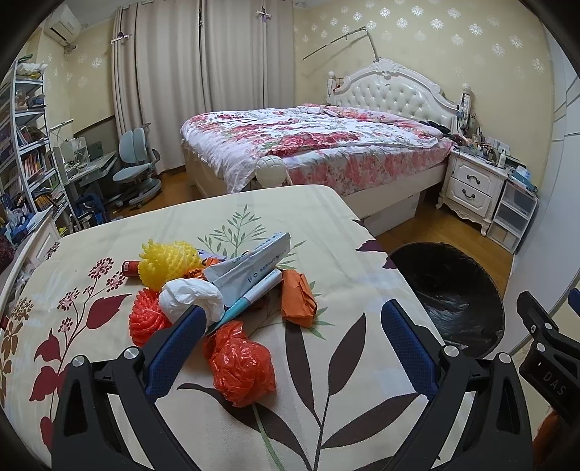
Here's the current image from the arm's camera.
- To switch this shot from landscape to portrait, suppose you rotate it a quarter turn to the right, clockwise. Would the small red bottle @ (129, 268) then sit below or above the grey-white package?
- Above
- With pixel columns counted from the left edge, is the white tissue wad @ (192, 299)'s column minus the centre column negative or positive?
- Negative
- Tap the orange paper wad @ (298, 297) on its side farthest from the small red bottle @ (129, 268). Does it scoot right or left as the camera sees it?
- Left
